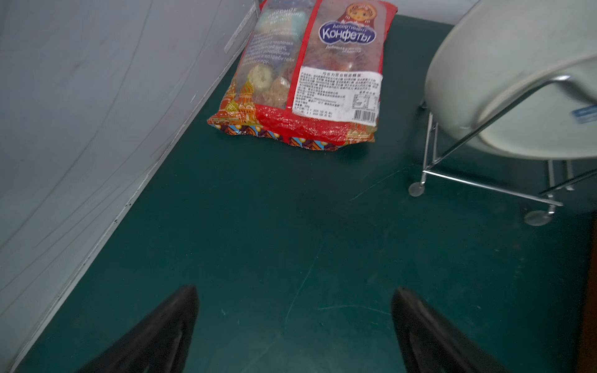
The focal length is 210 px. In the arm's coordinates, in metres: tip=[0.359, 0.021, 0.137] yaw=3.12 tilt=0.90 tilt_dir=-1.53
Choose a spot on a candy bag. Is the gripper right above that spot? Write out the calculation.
Candy bag: at (301, 96)
Spot straight below the gripper: (306, 289)
Gap right in the image ≈ 0.001 m
Gap up in the image ≈ 0.194 m
Image right, in the arm's axes = (cos(yaw), sin(yaw)) = (cos(3.12), sin(3.12)) = (-1.000, 0.022)
Image up, in the arm's axes = (-sin(yaw), cos(yaw)) = (-0.022, -1.000)
Move = gap right * image right + gap up * image up = 0.001 * (-1.000, 0.022) + 0.194 * (-0.022, -1.000) = (-0.005, -0.194) m
New position = tip + move = (0.359, 0.021) + (-0.005, -0.194) = (0.354, -0.173) m
Length of the move = sqrt((-0.005)^2 + (-0.194)^2) = 0.194 m
Lined up (within 0.02 m)? 0.194 >= 0.02, so no
